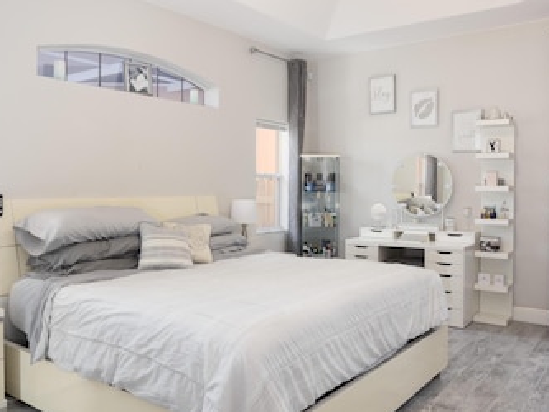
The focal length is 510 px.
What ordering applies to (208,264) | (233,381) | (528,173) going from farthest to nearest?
1. (528,173)
2. (208,264)
3. (233,381)

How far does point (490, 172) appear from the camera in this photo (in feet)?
16.2

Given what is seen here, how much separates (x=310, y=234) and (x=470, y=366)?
2566mm

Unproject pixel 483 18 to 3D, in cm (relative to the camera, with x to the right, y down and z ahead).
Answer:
(194, -173, 462)

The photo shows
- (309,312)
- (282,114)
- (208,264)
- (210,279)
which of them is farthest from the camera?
(282,114)

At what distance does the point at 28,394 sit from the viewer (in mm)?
2902

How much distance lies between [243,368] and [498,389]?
7.10 feet

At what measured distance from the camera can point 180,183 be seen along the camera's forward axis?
4.58 m

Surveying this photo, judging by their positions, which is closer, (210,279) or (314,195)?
(210,279)

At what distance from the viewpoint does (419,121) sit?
17.6ft

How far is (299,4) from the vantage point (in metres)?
4.65

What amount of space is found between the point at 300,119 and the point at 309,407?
13.5ft

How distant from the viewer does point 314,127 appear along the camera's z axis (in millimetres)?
6151

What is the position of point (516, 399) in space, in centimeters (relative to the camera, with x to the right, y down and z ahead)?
(147, 117, 309)

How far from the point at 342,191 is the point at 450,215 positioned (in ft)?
4.26

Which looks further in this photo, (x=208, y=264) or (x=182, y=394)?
(x=208, y=264)

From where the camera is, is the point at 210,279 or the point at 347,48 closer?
the point at 210,279

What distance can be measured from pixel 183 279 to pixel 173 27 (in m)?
2.51

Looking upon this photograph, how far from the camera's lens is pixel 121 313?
2.36 m

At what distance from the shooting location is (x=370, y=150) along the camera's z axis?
18.9 feet

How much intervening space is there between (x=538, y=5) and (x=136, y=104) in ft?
11.6

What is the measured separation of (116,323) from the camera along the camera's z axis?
2.35 meters

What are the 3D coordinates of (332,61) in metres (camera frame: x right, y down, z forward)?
(0.69, -1.73, 5.99)
